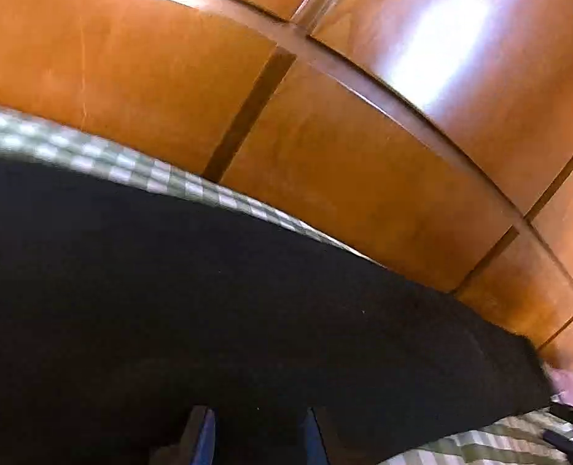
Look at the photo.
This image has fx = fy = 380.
Operator: At which pixel can you see the dark pants, and how far away, in cm? If it isn't there, say can't see it.
Robot: [96, 286], 16cm
Operator: Say the depth of the point at [516, 180]. Report lengths in cm. Just the number.
Robot: 44
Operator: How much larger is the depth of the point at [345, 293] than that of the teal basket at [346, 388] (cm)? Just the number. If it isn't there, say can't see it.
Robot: can't see it
Operator: Which is nearer in depth, the point at [526, 326] or the point at [14, 307]?
Robot: point at [14, 307]
